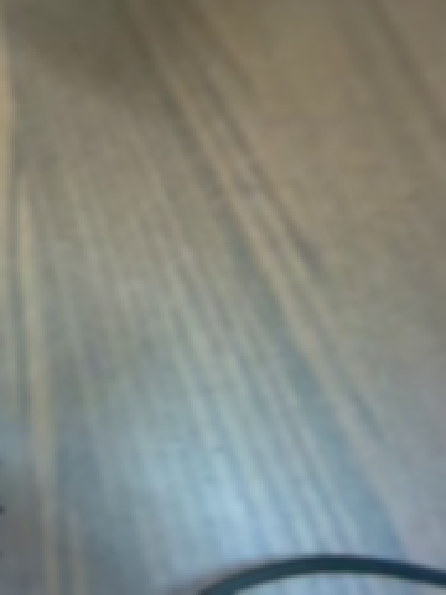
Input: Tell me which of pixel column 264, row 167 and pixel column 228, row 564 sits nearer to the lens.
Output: pixel column 228, row 564
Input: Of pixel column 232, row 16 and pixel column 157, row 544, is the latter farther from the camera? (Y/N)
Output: N
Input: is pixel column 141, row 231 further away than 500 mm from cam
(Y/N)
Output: N
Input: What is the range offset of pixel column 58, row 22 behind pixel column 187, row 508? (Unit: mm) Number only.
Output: 66
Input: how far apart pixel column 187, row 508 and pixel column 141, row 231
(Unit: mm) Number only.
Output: 112
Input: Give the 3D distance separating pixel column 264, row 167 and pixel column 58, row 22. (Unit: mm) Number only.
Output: 138
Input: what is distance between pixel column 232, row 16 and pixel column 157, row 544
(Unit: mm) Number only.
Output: 255
